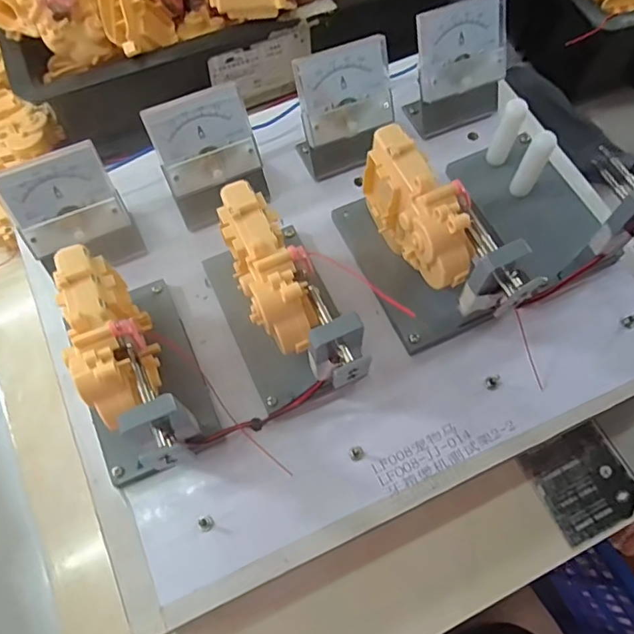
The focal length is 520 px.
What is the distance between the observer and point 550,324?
1.132 ft

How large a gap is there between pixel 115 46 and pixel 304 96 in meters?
0.172

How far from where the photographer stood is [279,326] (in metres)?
0.277

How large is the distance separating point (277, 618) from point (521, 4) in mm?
562

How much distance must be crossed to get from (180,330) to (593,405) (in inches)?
10.43

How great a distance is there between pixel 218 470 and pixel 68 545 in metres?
0.141

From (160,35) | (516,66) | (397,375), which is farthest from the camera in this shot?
(516,66)

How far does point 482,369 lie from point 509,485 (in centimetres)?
10.1

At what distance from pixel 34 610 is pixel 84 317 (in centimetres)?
23.1

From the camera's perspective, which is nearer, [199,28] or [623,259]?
[623,259]

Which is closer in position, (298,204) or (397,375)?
(397,375)

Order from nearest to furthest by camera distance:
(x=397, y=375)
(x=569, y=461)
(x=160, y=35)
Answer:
(x=397, y=375), (x=569, y=461), (x=160, y=35)

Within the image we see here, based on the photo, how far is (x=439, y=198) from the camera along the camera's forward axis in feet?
0.943

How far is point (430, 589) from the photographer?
349mm

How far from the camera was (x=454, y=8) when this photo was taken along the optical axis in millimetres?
360

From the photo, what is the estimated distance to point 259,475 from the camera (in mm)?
309

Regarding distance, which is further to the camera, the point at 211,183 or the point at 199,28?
the point at 199,28

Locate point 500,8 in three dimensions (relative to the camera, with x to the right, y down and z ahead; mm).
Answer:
(128, -213, 369)

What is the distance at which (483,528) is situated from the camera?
361 millimetres

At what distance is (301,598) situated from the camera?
349 millimetres

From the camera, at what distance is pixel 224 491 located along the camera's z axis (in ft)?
1.000

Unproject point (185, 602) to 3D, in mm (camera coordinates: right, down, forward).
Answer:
(-73, 159, 280)

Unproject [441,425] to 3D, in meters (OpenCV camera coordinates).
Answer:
(0.077, 0.068, 0.318)
